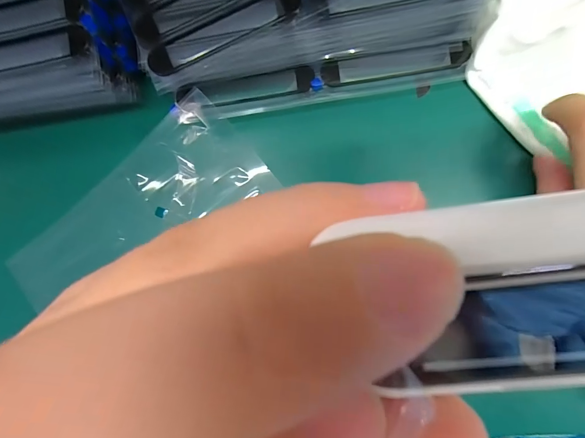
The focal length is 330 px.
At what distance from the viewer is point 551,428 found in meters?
0.176

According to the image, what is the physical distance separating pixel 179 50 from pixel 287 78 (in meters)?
0.059

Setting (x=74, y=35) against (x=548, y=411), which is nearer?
(x=74, y=35)

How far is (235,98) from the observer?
0.624 feet

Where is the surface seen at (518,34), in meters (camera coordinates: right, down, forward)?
(0.121, -0.099, 0.177)

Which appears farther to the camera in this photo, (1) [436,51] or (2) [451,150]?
(2) [451,150]

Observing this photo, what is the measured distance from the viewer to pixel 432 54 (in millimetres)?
184

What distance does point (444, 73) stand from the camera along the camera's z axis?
0.631ft

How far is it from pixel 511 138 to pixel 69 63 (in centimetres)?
23.8

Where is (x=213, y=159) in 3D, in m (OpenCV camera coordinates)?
(-0.048, -0.036, 0.201)

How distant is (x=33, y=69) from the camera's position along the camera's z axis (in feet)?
0.559

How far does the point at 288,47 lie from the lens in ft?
0.560

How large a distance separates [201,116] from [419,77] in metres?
0.130

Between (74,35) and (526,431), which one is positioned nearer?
(74,35)

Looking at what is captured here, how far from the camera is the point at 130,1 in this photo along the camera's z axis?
0.542 feet

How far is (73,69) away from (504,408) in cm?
29.3

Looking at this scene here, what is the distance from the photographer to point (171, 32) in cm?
16.3

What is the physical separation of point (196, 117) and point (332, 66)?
0.083 meters

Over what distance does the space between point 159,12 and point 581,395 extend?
0.297m

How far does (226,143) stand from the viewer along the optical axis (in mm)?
199

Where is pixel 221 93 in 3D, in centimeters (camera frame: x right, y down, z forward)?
(-4.0, -7.2, 18.9)
